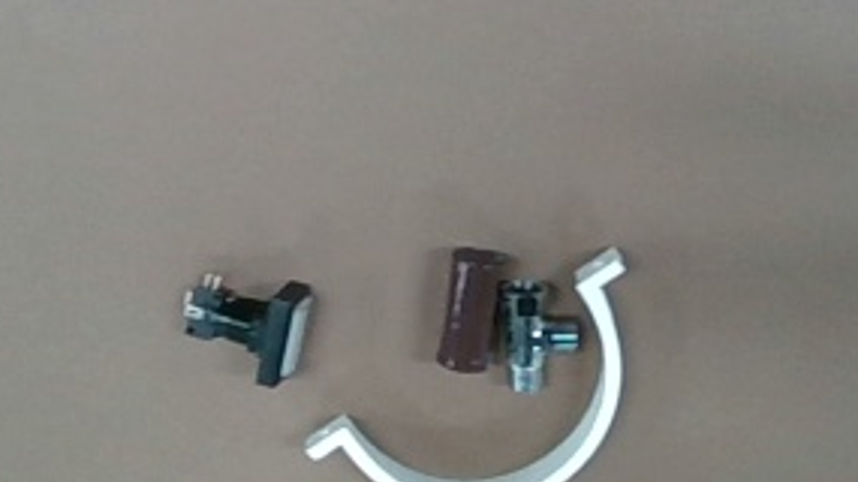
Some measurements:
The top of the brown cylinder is 0.024 meters above the table.
